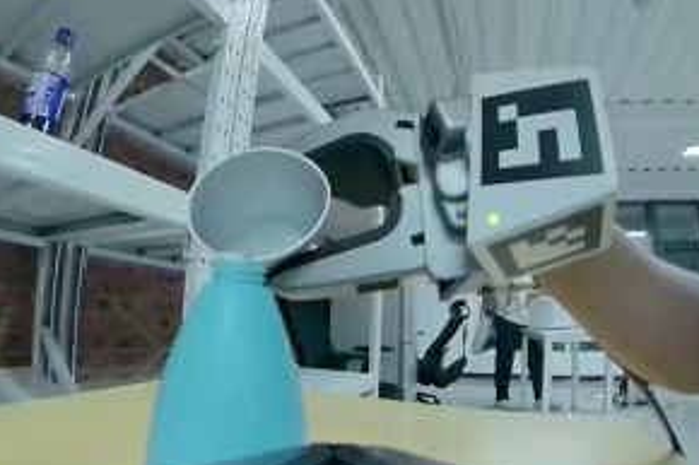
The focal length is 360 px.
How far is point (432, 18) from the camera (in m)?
2.196
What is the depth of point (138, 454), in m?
0.238
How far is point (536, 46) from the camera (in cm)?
231.9
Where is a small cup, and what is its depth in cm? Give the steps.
Location: (261, 201)
Endpoints: (189, 205), (329, 205)
Apparent size = 329 - 189 = 140 px
Physical size: about 7.9 cm
Depth = focal length * physical size / apparent size = 360 * 7.9 / 140 = 20.3 cm
